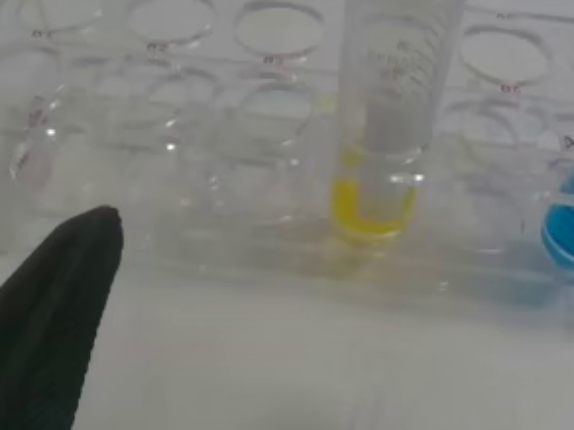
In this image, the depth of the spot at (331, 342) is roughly 22.1 centimetres.
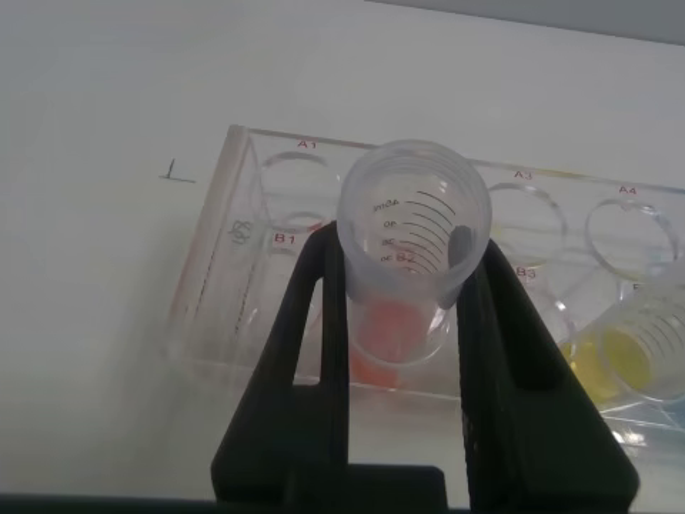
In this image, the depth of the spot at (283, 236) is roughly 22.4 centimetres.
